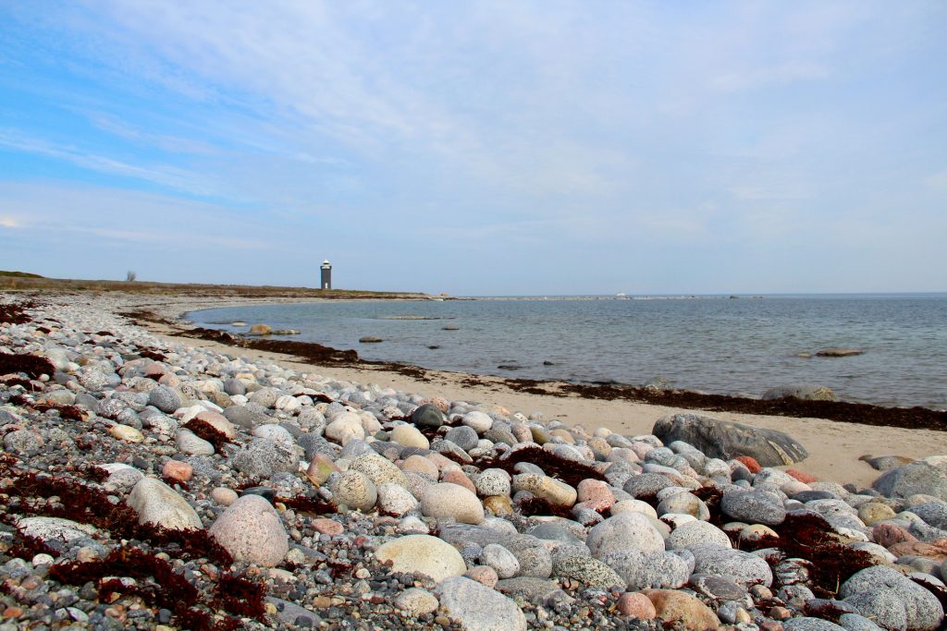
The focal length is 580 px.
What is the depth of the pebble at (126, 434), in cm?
453.5
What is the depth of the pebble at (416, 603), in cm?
288.9
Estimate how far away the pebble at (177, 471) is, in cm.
395.5
